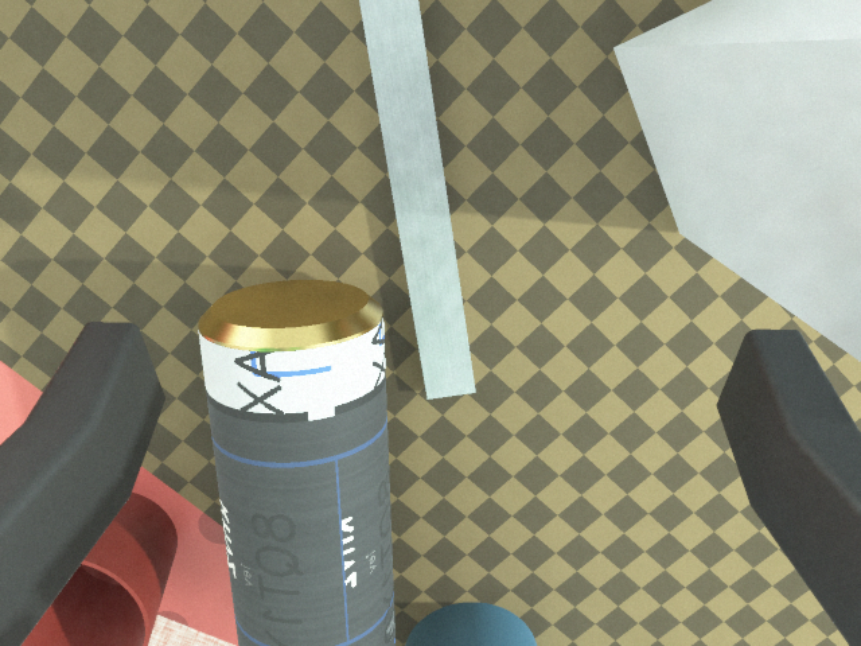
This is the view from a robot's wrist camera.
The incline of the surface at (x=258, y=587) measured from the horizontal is 27 degrees.
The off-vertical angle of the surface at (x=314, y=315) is 0 degrees.
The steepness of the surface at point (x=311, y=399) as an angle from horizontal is 17 degrees.
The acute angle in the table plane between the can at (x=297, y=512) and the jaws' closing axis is 89 degrees.
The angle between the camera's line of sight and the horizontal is 70 degrees.
